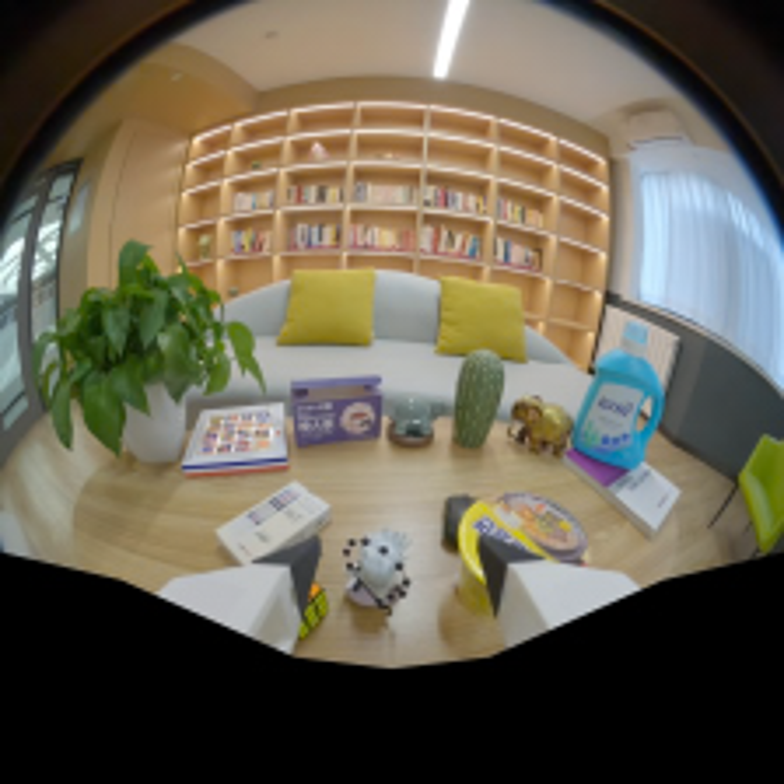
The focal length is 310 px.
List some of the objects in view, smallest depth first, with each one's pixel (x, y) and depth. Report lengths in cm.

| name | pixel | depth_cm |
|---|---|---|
| white spotted figurine | [379, 572] | 22.9 |
| rubik's cube | [316, 607] | 23.5 |
| book | [292, 512] | 35.6 |
| blue detergent bottle | [603, 428] | 46.9 |
| book | [232, 439] | 48.7 |
| green cactus ornament | [481, 376] | 50.0 |
| purple box | [327, 411] | 52.0 |
| golden elephant figurine | [540, 425] | 52.1 |
| glass teapot | [411, 418] | 55.1 |
| yellow pillow | [327, 306] | 122.8 |
| yellow pillow | [474, 316] | 124.9 |

